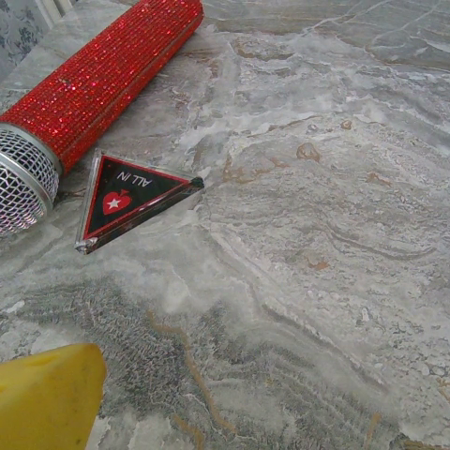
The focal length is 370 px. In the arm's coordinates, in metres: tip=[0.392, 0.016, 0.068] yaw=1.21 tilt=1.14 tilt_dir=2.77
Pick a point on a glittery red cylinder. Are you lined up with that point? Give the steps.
Glittery red cylinder: pixel (76, 102)
Spot straight below the gripper: (280, 408)
Gap right in the picture ~ -0.114 m
Gap up in the picture ~ 0.148 m
Picture right, in the arm's axes = (cos(yaw), sin(yaw)) = (cos(1.21), sin(1.21)) = (0.353, 0.936)
Picture up, in the arm's axes = (-sin(yaw), cos(yaw)) = (-0.936, 0.353)
Move = gap right * picture right + gap up * picture up = -0.114 * (0.353, 0.936) + 0.148 * (-0.936, 0.353) = (-0.179, -0.054) m
New position = tip + move = (0.392, 0.016) + (-0.179, -0.054) = (0.213, -0.038) m
Length of the move = sqrt((-0.179)**2 + (-0.054)**2) = 0.187 m
Lined up (within 0.02 m)? 0.187 >= 0.02, so no
